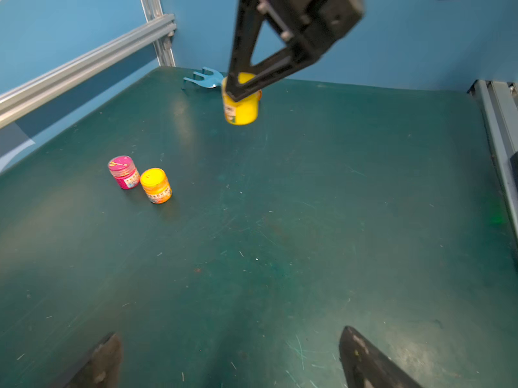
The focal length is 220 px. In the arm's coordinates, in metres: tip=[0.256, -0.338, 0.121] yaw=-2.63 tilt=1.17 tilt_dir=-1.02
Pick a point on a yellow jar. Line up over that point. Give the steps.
Yellow jar: pixel (240, 110)
Where the gripper would land: (241, 368)
Offset right in the image ~ 0.012 m
Offset up in the image ~ 0.176 m
Image right, in the arm's axes = (cos(yaw), sin(yaw)) = (cos(-2.63), sin(-2.63)) = (-0.872, -0.490)
Image up, in the arm's axes = (-sin(yaw), cos(yaw)) = (0.490, -0.872)
Move = offset right * image right + offset up * image up = 0.012 * (-0.872, -0.490) + 0.176 * (0.490, -0.872) = (0.076, -0.159) m
Target = tip + move = (0.256, -0.338) + (0.076, -0.159) = (0.332, -0.497) m
Distance to move = sqrt(0.076**2 + (-0.159)**2) = 0.176 m
Lined up before moving (within 0.02 m)? 0.176 >= 0.02, so no
